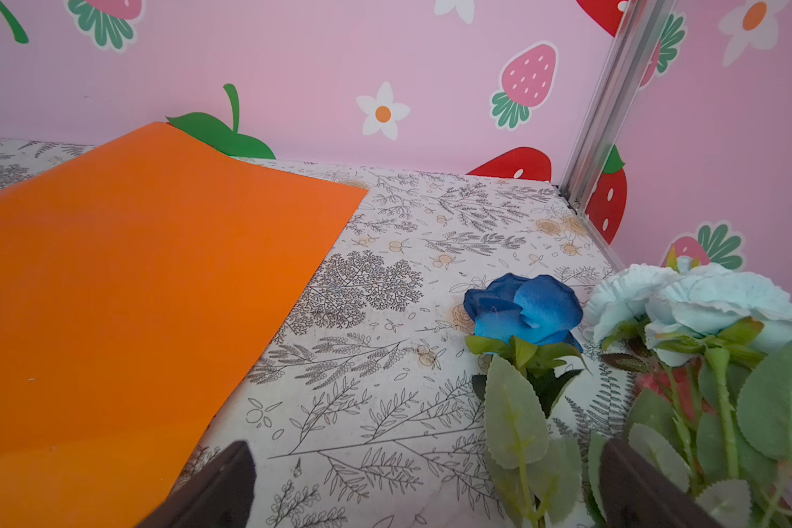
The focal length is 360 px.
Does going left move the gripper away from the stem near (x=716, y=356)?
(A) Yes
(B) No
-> A
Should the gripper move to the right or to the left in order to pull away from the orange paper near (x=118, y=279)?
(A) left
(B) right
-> B
